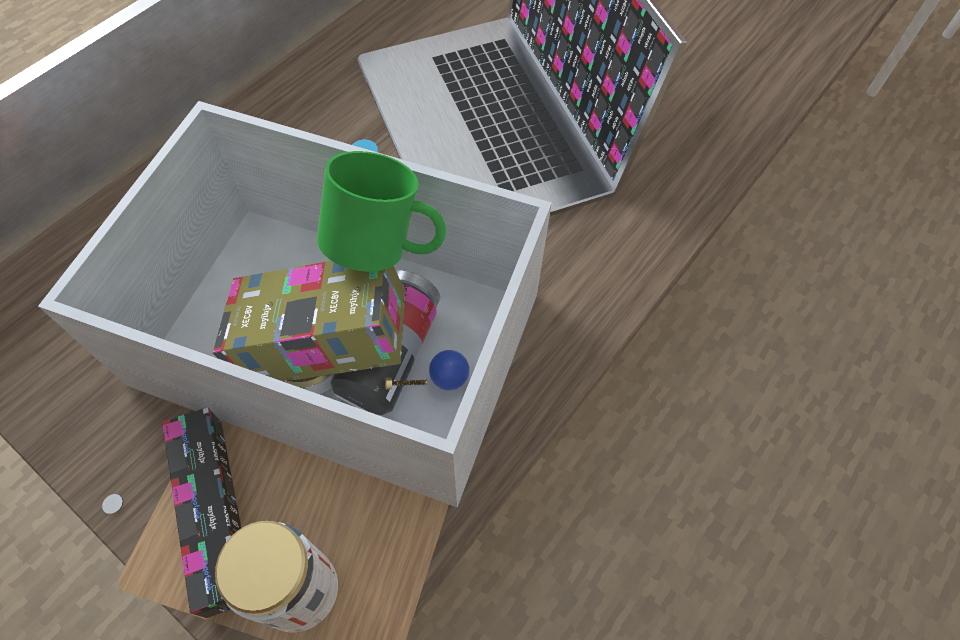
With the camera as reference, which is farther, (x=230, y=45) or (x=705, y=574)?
(x=705, y=574)

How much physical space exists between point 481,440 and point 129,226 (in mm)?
399

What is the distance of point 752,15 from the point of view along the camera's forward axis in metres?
1.03

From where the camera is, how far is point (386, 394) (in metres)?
0.67

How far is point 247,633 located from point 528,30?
81.8 cm

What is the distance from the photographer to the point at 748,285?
1599 mm

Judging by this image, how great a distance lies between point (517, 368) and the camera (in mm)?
747

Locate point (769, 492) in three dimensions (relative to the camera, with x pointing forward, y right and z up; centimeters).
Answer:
(136.4, 57.8, -34.4)

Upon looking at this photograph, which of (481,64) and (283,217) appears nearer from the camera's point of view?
(283,217)

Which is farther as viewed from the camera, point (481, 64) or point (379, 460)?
point (481, 64)

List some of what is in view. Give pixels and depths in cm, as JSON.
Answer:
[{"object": "coin", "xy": [112, 504], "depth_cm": 67.0}, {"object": "ball", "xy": [449, 370], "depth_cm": 69.8}]

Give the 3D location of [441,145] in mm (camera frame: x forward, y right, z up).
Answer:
(887, -50, 227)

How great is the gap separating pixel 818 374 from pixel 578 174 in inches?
36.47

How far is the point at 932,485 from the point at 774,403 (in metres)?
0.33

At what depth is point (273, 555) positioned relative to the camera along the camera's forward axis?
0.52m

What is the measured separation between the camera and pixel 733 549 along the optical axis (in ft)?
4.30

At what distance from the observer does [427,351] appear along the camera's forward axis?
0.75 meters

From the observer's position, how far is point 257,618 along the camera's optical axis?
20.25 inches
